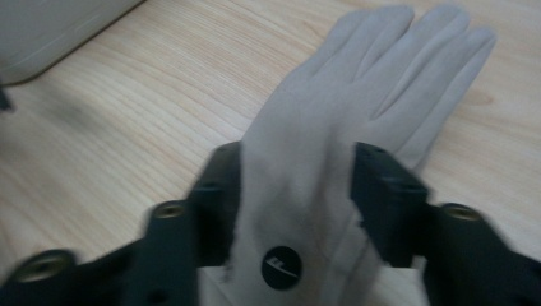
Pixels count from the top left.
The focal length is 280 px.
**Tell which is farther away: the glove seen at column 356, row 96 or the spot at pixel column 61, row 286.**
The more distant is the glove seen at column 356, row 96.

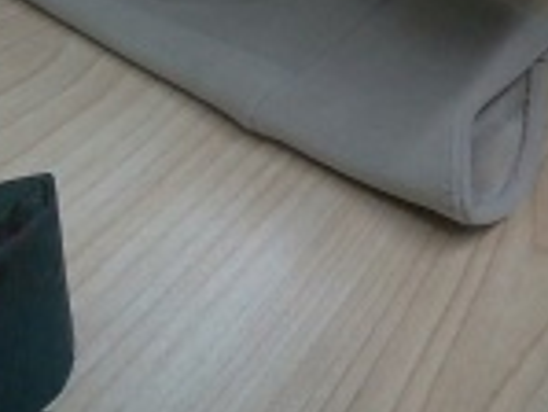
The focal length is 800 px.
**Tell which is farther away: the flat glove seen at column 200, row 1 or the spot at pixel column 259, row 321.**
The more distant is the flat glove seen at column 200, row 1.

